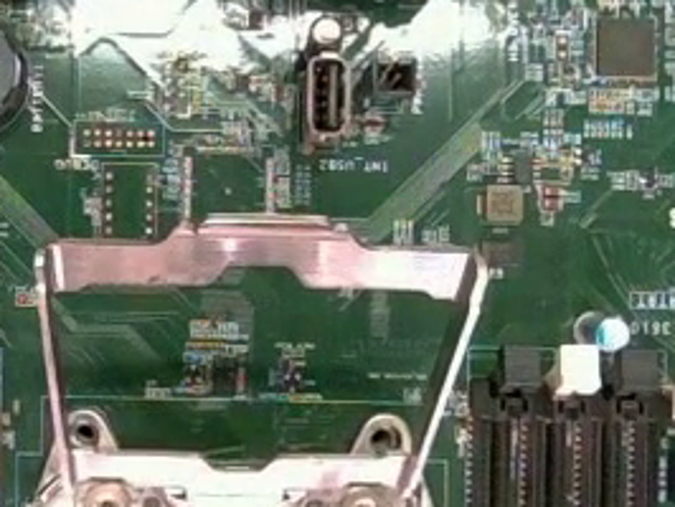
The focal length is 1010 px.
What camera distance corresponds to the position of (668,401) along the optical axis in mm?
190

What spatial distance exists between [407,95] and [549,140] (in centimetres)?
3.0

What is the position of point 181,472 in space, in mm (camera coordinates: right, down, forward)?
(-28, 40, 179)

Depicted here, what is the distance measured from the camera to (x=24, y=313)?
18.1 cm

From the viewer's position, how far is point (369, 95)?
0.194m

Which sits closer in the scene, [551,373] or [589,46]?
[551,373]

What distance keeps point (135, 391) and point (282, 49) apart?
0.070m

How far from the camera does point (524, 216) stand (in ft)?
0.648

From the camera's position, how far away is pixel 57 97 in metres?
0.185

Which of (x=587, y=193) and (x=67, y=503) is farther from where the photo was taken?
(x=587, y=193)

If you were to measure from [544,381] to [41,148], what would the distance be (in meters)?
0.100

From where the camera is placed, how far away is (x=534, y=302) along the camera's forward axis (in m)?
0.196

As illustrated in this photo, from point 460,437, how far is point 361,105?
6.4 cm

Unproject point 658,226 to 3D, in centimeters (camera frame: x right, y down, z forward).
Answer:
(5.9, -0.5, 20.1)

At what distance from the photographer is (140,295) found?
0.184 metres

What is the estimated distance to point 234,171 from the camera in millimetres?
189

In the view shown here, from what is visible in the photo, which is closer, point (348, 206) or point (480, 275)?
point (480, 275)

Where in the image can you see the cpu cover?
(262, 249)
